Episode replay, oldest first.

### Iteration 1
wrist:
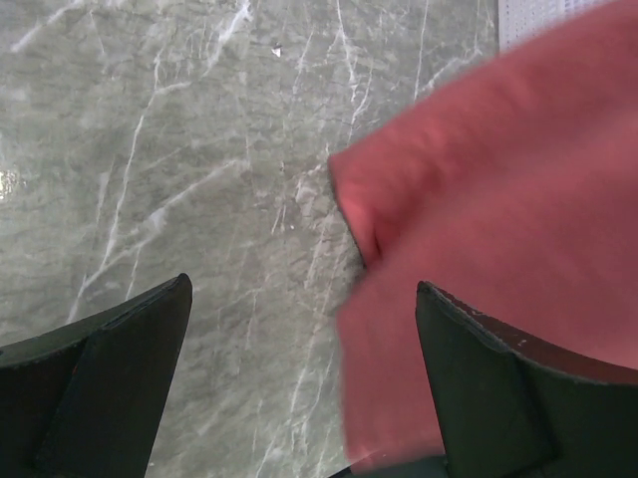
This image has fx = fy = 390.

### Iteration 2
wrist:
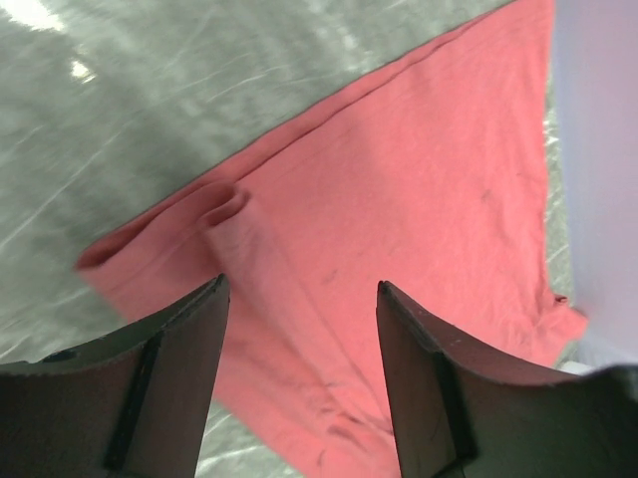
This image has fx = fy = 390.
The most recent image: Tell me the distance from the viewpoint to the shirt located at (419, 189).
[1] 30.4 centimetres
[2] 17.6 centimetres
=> [1] 30.4 centimetres
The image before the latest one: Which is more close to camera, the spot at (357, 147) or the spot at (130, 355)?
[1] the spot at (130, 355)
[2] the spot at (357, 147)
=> [1] the spot at (130, 355)
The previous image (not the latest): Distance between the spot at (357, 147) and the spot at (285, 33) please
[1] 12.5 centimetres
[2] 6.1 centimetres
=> [1] 12.5 centimetres
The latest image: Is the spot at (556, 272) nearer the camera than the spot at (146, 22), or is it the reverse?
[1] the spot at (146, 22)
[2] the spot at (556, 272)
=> [1] the spot at (146, 22)
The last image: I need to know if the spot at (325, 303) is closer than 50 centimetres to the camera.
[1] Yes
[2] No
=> [1] Yes
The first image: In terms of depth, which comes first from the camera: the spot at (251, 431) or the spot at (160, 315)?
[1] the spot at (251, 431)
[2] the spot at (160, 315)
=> [2] the spot at (160, 315)
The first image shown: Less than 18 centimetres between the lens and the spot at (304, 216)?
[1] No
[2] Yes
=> [1] No
